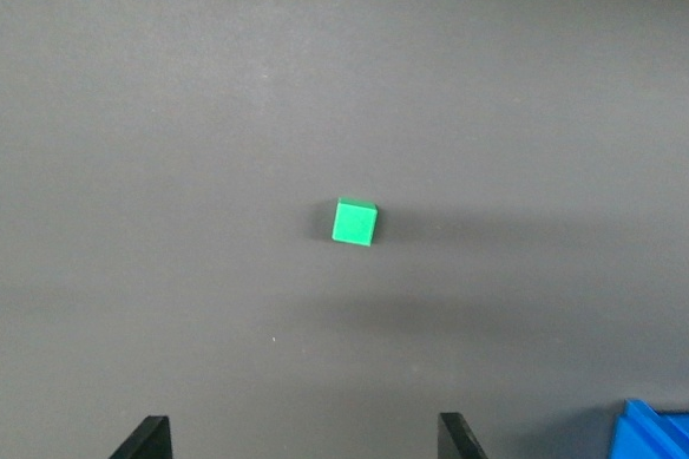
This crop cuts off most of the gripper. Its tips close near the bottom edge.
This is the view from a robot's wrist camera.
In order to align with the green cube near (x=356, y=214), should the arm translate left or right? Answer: right
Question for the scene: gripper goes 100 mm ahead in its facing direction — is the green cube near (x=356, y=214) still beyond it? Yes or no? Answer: Yes
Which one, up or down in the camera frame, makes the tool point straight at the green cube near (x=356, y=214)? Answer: up
